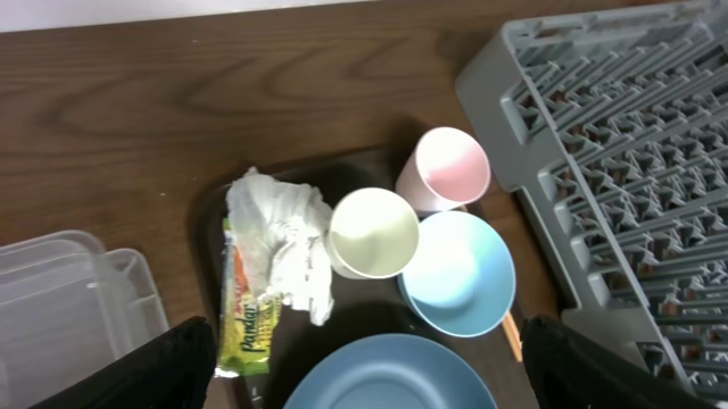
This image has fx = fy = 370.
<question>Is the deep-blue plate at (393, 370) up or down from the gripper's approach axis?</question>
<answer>For pointing at the deep-blue plate at (393, 370), the required vertical shift in the gripper's frame is down.</answer>
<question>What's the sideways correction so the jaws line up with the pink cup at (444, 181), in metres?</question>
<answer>0.08 m to the right, more or less.</answer>
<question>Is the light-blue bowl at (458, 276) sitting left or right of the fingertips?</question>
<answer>Easy: right.</answer>
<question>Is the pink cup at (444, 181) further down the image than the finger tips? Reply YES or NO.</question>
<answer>NO.</answer>
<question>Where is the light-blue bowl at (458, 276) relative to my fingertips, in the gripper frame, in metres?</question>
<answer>Move the gripper 0.10 m to the right, 0.17 m down and 0.25 m forward.</answer>
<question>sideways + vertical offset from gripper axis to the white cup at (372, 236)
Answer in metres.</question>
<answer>The sideways and vertical offset from the gripper's axis to the white cup at (372, 236) is 0.01 m to the right and 0.09 m down.</answer>
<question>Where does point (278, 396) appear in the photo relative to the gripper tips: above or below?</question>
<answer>Point (278, 396) appears below the gripper tips in the photo.</answer>
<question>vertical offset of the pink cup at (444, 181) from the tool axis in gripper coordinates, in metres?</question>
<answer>The up/down move of the end effector in its own frame that lines it up with the pink cup at (444, 181) is 0.07 m down.</answer>
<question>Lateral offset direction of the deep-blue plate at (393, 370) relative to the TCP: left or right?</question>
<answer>Easy: right.</answer>
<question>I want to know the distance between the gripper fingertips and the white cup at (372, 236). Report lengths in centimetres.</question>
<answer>It's 22 cm.</answer>
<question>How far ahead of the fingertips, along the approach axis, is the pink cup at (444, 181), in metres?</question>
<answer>About 0.29 m, forward only.</answer>
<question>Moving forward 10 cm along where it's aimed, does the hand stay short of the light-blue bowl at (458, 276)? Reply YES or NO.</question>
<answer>YES</answer>
